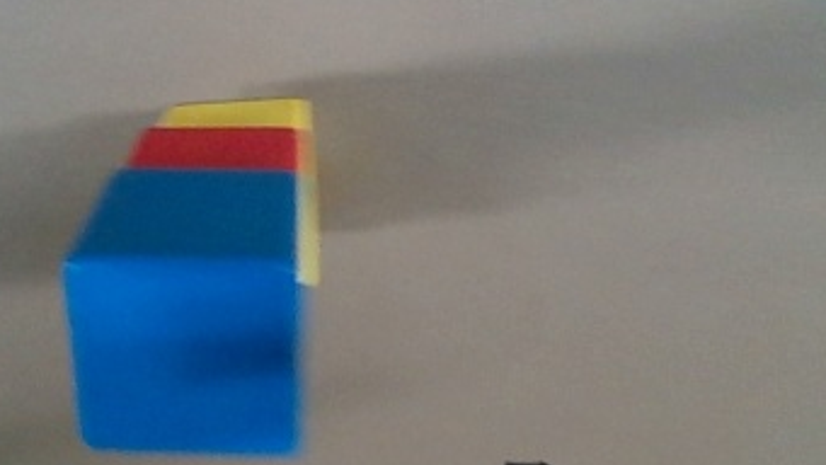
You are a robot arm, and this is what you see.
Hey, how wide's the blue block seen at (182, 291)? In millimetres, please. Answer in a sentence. A gripper closing on the blue block seen at (182, 291) needs an opening of about 49 mm.
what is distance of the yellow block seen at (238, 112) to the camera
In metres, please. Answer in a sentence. The yellow block seen at (238, 112) sits 0.323 m from the camera.
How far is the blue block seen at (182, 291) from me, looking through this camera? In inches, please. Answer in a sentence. The blue block seen at (182, 291) has a depth from the camera of 7.5 in.
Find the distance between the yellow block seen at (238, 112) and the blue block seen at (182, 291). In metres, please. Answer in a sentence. The blue block seen at (182, 291) lies at a distance from the yellow block seen at (238, 112) of about 0.138 m.
